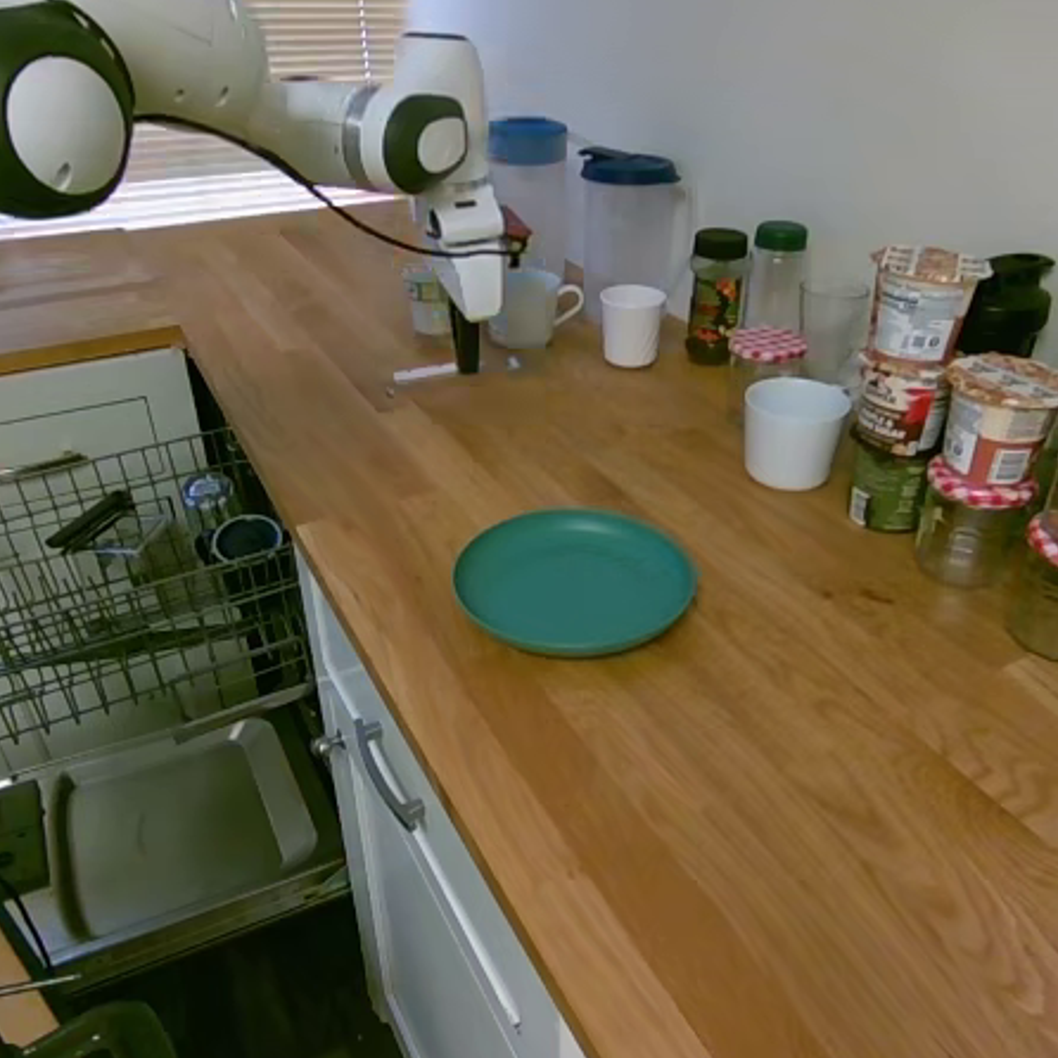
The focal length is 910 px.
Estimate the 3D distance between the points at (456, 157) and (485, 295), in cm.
13.1
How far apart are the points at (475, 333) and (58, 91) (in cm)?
58.4
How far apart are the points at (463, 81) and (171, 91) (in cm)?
33.7
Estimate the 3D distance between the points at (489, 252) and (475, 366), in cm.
17.8
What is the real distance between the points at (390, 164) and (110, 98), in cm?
33.6
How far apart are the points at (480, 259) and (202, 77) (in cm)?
34.1
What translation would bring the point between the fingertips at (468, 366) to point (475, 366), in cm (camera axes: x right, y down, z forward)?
0.9, 0.2, -0.9
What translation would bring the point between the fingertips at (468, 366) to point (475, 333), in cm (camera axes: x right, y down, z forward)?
1.1, -3.0, -4.1
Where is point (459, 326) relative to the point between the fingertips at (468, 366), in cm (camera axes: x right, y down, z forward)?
-0.6, -3.5, -5.4
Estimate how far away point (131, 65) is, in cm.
56.8
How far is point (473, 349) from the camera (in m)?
1.043
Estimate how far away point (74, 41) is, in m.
0.481
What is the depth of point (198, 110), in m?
0.627
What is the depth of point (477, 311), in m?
0.927
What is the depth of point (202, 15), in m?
0.588
